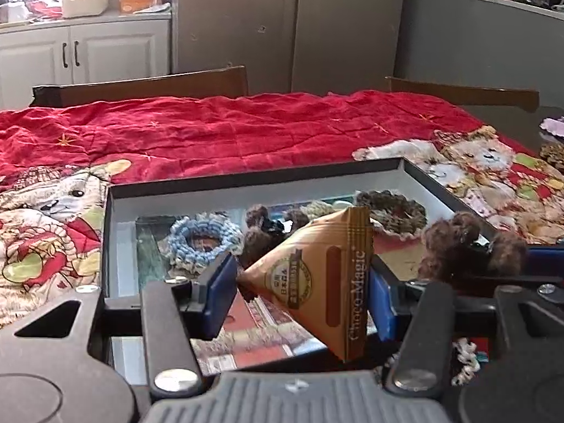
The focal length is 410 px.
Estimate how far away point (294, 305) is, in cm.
13.9
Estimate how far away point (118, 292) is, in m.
0.27
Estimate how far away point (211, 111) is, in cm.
62.3
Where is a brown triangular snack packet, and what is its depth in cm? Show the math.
Position in the image: (313, 274)
Edge pixels: (296, 320), (369, 217)
Size in the image = √((369 - 296)² + (320 - 217)²) = 126 px
True size ≈ 4.5 cm
Depth = focal length × true size / size in the image = 410 × 4.5 / 126 = 14.6 cm
